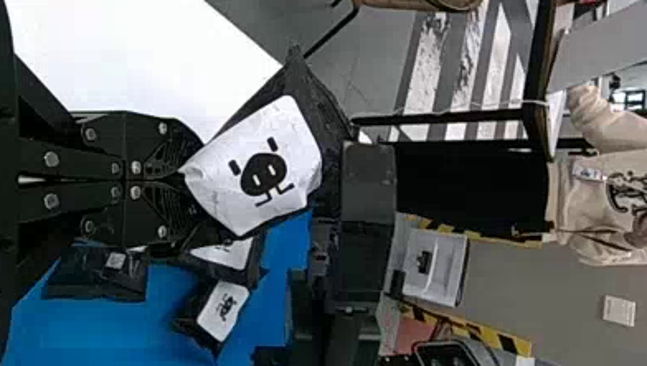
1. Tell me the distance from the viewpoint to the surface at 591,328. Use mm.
It's 1804 mm away.
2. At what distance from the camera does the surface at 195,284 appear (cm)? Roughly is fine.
The surface at 195,284 sits about 43 cm away.
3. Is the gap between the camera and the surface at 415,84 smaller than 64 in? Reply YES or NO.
NO
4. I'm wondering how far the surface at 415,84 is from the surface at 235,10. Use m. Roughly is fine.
I get 1.50 m.
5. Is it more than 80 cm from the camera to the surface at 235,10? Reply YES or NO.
YES
